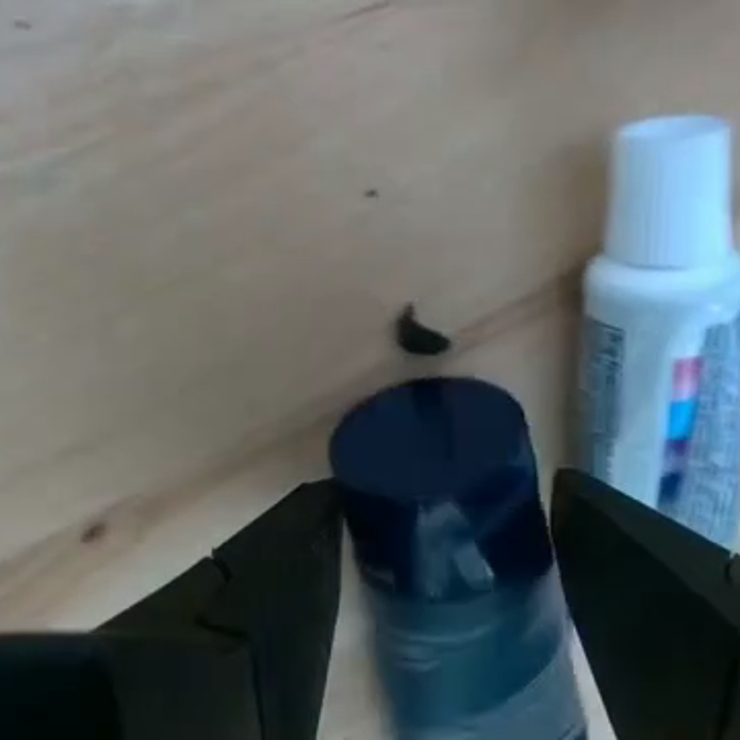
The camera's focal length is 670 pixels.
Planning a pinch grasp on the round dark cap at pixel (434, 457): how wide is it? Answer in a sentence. It measures about 2.8 centimeters.
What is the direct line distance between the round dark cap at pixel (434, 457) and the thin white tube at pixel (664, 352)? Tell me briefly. ~3.8 centimeters
